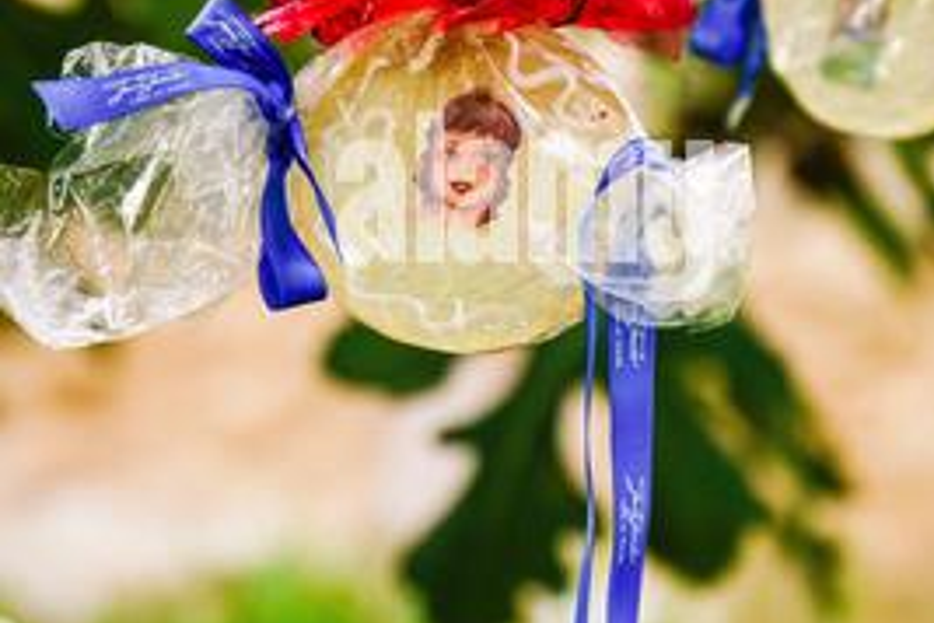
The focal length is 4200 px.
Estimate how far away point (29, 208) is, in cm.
101.8
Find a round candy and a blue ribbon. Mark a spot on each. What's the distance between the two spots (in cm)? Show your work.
Round candy: at (460, 180), depth ~ 100.3 cm
Blue ribbon: at (624, 561), depth ~ 101.4 cm
Difference across the image ~ 10.0 cm
Depth difference = 101.4 - 100.3 = 1.1 cm
Total distance = sqrt(difference across the image**2 + depth difference**2) = sqrt(10.0**2 + 1.1**2) = 10.1 cm
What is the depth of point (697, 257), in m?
0.991
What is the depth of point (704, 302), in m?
0.998
